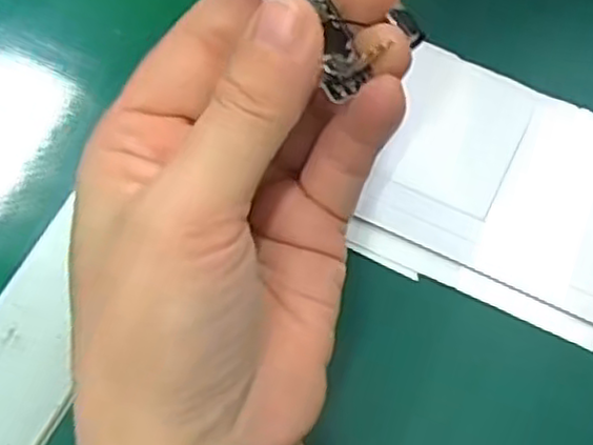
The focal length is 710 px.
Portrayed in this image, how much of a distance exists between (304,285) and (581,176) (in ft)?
0.379

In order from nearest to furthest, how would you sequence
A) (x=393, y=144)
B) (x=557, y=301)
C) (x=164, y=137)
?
(x=164, y=137) < (x=557, y=301) < (x=393, y=144)

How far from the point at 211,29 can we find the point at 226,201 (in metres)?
0.048

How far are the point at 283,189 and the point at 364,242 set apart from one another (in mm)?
56

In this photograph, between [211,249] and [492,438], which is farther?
[492,438]

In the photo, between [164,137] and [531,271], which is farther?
[531,271]

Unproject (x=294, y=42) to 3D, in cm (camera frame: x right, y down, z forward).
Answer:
(0.0, -3.7, 15.3)

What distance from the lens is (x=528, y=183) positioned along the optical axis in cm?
24.2

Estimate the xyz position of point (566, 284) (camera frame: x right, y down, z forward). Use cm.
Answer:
(9.0, 2.1, 22.7)

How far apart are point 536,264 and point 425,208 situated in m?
0.042

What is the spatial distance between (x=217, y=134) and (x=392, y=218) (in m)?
0.102

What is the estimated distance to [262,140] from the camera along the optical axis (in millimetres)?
154

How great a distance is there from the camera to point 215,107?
0.155 metres

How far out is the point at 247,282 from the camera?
15.9 centimetres

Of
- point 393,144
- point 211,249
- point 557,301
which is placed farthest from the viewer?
point 393,144

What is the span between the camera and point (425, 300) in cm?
23.6

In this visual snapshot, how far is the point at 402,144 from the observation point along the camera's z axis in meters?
0.252

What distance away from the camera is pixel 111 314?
15.4cm

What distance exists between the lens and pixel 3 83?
88.9 centimetres

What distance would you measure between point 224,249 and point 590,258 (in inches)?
5.39

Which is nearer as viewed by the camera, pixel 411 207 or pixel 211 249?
pixel 211 249

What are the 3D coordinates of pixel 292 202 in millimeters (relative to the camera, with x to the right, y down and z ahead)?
(0, -5, 193)

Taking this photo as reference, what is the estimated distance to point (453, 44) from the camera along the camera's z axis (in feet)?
0.858
